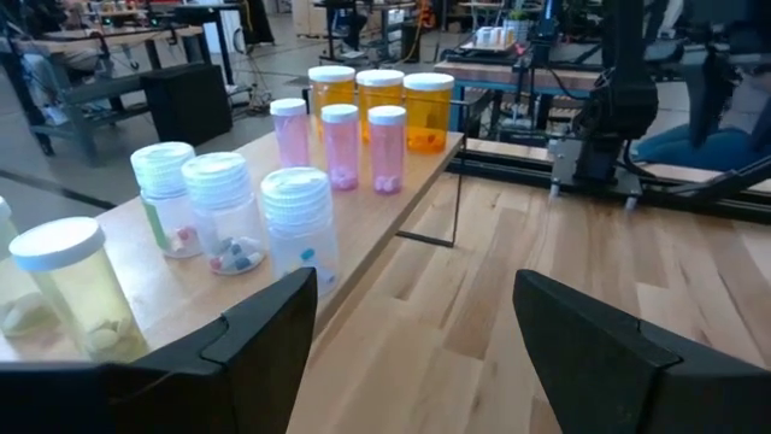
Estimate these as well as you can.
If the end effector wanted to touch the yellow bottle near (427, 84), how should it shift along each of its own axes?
0.9 inches right, 2.0 inches up and 10.4 inches forward from the fingertips.

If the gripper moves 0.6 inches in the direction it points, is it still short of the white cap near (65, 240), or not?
Yes

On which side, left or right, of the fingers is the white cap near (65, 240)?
Left, judging by the image.

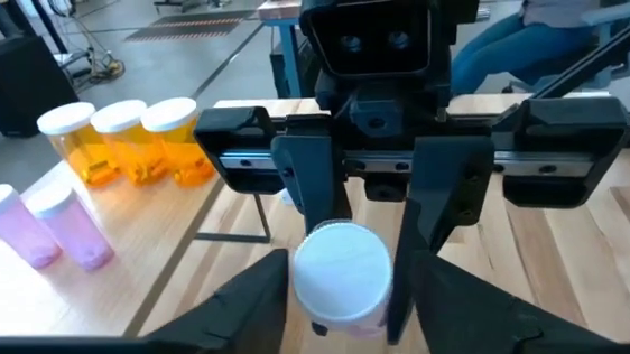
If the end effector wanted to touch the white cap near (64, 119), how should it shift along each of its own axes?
9.2 inches left, 0.8 inches up and 8.5 inches forward from the fingertips.

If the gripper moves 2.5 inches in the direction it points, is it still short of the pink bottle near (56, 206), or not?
Yes

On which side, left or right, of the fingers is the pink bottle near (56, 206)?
Left, judging by the image.

